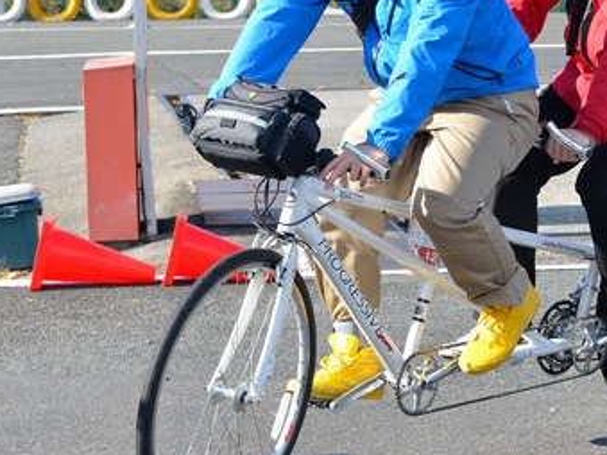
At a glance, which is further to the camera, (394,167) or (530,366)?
(530,366)

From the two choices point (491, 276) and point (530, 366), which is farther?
point (530, 366)

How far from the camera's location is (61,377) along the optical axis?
5.92m

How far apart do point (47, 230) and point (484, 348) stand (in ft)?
9.35

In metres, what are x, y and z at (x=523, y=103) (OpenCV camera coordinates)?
(0.66, -0.37, 4.67)

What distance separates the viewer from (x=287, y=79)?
14739 millimetres

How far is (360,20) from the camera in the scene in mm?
4552

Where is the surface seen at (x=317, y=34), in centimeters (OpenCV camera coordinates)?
(17, -233, 1899)

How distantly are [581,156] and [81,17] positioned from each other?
18.0 metres

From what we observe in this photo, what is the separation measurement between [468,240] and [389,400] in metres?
1.26

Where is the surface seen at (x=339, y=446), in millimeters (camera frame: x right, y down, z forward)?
(116, 705, 5113)

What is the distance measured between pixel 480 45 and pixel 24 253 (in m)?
3.88

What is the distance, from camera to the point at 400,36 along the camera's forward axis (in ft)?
14.6

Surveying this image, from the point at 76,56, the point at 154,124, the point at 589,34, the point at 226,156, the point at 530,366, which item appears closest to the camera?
the point at 226,156

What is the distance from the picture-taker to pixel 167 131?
11.1 metres

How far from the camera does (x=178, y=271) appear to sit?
23.4ft

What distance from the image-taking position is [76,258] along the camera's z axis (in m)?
7.15

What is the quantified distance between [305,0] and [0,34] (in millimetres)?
15526

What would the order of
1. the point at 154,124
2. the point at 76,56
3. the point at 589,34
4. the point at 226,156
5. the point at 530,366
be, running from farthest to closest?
the point at 76,56, the point at 154,124, the point at 530,366, the point at 589,34, the point at 226,156

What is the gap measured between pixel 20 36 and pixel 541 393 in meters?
14.7

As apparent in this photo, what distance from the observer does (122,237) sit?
8133mm

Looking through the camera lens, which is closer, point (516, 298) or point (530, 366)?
point (516, 298)

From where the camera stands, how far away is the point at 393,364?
4.63 metres
